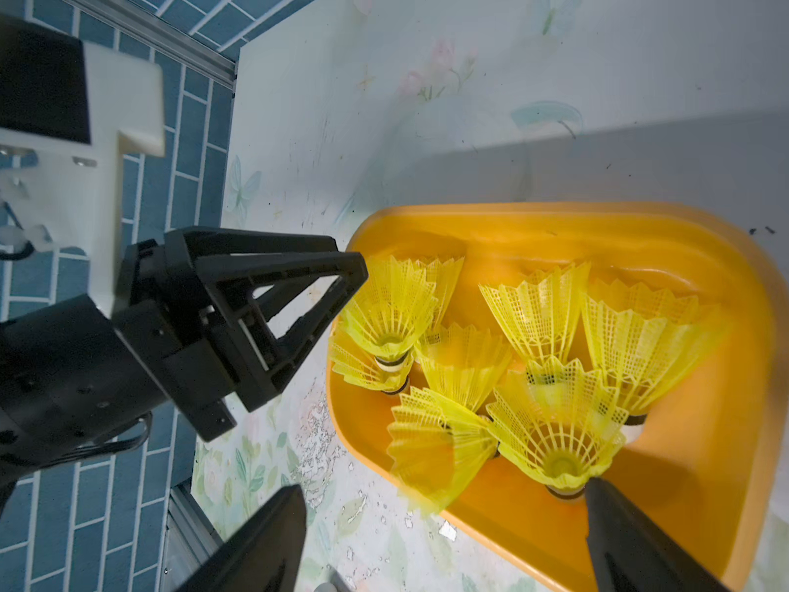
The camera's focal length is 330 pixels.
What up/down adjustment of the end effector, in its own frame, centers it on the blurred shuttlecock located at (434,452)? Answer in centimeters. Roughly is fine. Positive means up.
-8
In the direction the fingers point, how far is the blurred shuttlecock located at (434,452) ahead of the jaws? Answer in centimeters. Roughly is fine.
9
